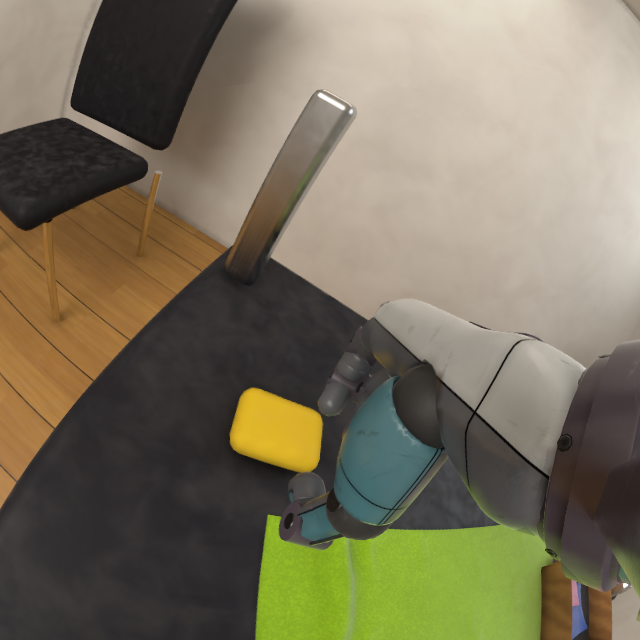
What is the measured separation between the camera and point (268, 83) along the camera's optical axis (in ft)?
3.854

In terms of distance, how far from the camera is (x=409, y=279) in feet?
5.390

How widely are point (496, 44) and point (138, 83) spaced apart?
1.523 m

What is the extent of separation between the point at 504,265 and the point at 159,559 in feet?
5.828

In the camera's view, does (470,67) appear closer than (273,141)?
Yes

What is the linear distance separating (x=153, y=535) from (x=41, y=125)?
1.537 metres

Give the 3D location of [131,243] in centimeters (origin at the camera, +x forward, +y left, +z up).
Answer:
(138.9, 100.8, 40.9)

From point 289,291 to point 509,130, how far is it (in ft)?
4.564

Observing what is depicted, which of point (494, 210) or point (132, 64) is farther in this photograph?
point (494, 210)

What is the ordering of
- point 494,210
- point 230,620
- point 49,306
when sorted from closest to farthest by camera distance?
point 230,620, point 49,306, point 494,210

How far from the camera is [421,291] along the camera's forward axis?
5.468 ft

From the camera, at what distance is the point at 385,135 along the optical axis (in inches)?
48.48

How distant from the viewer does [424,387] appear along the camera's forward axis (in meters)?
0.090

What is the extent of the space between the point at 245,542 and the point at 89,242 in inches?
64.19

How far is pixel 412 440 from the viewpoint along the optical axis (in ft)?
0.286

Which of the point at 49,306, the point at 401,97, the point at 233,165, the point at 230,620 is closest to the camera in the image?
the point at 230,620

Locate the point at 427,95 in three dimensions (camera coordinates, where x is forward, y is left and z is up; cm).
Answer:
(106.7, -48.7, 101.8)

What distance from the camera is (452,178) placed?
1.270m

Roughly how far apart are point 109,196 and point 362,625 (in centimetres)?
218.6

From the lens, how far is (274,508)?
238mm

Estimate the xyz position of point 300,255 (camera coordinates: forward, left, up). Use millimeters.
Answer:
(1713, 111, 367)

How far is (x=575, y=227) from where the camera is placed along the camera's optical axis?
3.909ft

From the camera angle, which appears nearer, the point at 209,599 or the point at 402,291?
the point at 209,599
